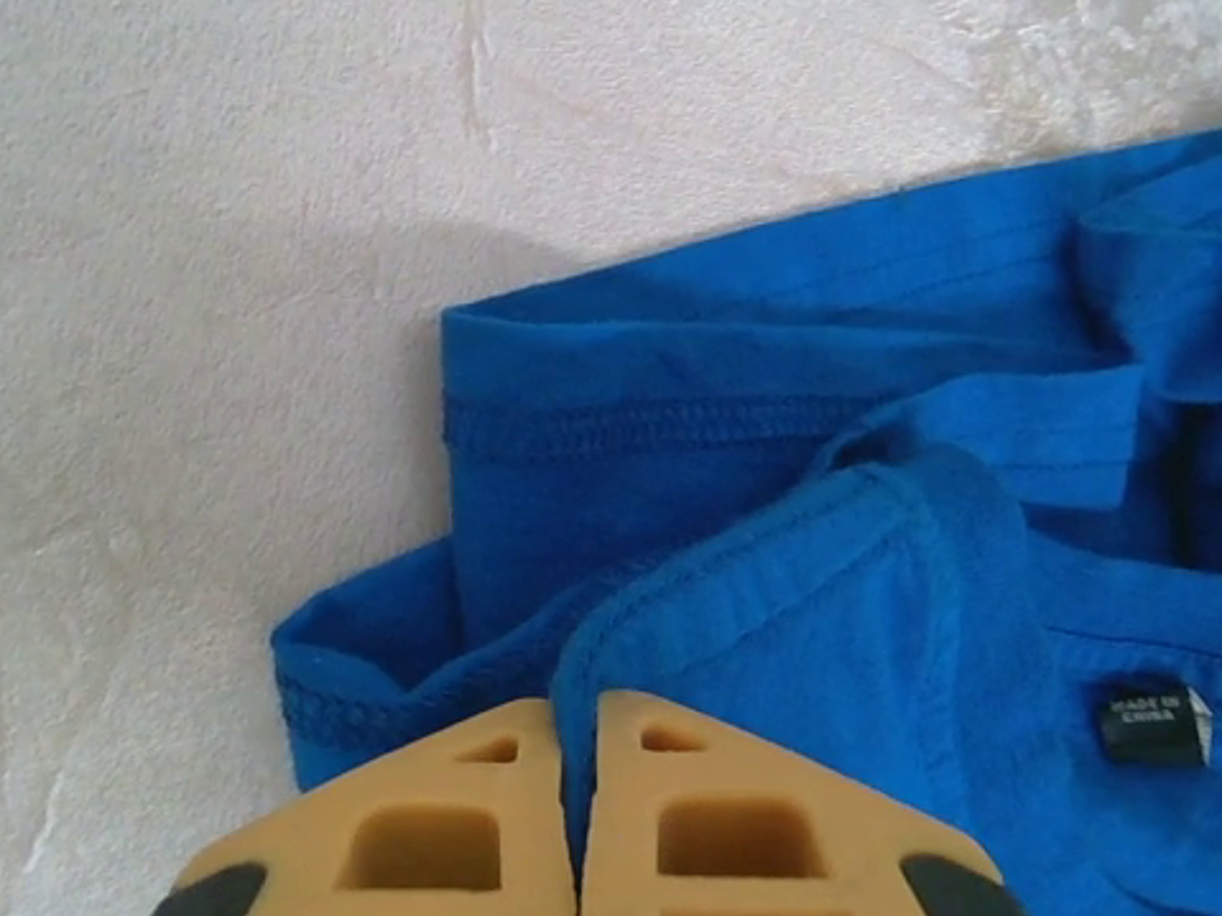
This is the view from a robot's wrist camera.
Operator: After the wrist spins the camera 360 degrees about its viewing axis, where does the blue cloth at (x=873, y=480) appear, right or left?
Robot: Right
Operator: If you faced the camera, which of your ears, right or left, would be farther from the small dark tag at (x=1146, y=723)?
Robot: Right
